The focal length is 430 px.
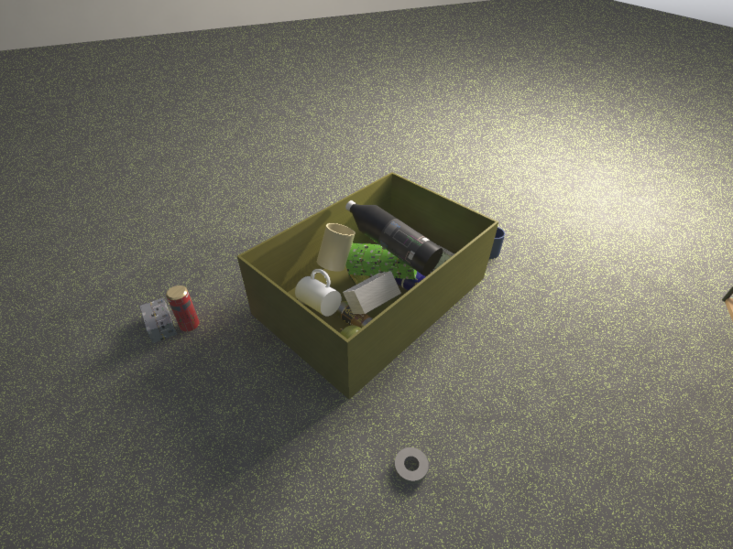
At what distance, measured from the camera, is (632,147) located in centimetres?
205.6

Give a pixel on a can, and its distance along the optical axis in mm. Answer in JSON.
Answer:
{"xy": [182, 307], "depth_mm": 1129}

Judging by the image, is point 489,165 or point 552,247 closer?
point 552,247

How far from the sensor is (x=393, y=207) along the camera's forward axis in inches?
58.65

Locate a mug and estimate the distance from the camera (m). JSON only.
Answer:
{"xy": [318, 294], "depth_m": 1.128}

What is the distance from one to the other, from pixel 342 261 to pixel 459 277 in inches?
12.97

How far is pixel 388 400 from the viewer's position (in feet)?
3.42

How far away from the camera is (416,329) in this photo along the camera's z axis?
1149mm

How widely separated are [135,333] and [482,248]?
0.99 metres

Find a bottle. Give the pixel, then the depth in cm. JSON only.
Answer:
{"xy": [396, 237], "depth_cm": 115.1}

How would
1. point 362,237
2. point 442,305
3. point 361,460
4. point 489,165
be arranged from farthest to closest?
1. point 489,165
2. point 362,237
3. point 442,305
4. point 361,460

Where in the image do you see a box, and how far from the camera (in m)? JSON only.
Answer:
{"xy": [377, 262], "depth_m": 1.227}

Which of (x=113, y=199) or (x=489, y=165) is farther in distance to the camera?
(x=489, y=165)

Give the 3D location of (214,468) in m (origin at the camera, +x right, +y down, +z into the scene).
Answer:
(-0.323, 0.414, 0.917)

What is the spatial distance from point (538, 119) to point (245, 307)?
187.5cm

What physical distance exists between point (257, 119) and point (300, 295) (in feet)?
4.72

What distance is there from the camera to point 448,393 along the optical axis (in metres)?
1.06

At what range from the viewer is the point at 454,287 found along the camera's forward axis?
47.50 inches

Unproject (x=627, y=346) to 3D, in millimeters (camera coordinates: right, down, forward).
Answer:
(709, 196, 1173)

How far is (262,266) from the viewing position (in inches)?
46.22

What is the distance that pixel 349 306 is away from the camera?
1194 millimetres
